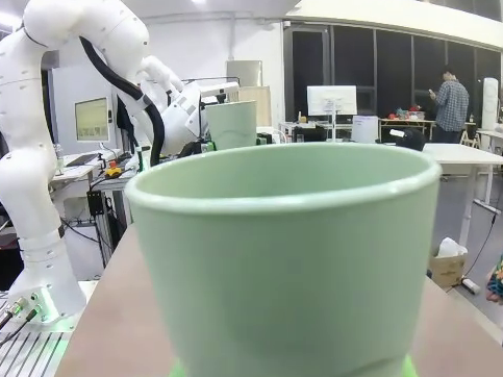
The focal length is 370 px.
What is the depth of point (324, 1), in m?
5.093
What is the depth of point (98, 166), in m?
2.425
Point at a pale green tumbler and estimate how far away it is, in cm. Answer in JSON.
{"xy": [286, 250], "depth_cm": 6.0}
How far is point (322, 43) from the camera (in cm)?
566.8
